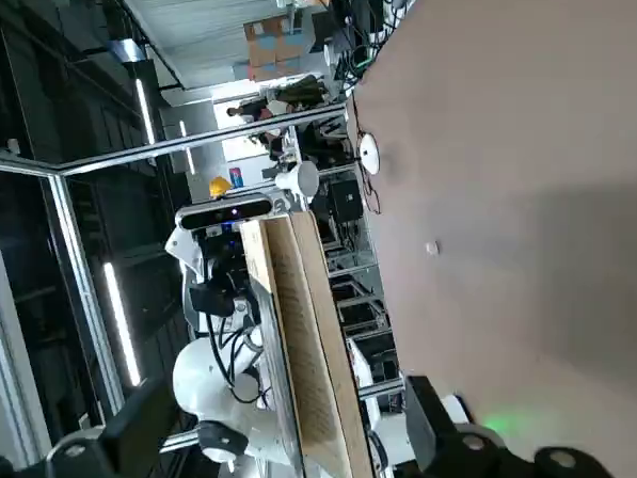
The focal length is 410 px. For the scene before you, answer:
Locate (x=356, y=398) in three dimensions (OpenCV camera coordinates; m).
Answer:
(0.021, 0.089, 0.232)

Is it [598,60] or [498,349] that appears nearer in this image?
[598,60]

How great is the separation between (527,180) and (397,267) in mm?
854

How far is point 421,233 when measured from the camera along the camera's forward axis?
1.11 m

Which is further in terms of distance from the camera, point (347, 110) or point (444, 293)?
point (347, 110)

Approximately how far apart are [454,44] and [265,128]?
1029 mm

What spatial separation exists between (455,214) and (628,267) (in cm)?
43.0

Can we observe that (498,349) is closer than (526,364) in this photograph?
No

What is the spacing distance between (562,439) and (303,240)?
2.181 ft

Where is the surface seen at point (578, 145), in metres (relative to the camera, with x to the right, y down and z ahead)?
(0.310, -0.111, 0.491)

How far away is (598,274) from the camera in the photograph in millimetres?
507

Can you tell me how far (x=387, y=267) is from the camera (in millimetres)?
1579

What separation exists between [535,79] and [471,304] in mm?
506

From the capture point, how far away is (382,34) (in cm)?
106.5

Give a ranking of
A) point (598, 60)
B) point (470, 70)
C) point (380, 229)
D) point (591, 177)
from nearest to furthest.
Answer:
point (598, 60)
point (591, 177)
point (470, 70)
point (380, 229)

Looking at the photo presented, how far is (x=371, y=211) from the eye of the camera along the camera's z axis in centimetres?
163.1

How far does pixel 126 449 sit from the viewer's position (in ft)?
0.36

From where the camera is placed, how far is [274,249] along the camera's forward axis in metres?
0.25

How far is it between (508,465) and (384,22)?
110.6 cm

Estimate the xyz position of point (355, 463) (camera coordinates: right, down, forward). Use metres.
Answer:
(0.020, 0.122, 0.225)

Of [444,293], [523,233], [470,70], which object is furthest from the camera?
[444,293]

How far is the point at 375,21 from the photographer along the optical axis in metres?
1.05

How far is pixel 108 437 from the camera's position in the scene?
0.11 m
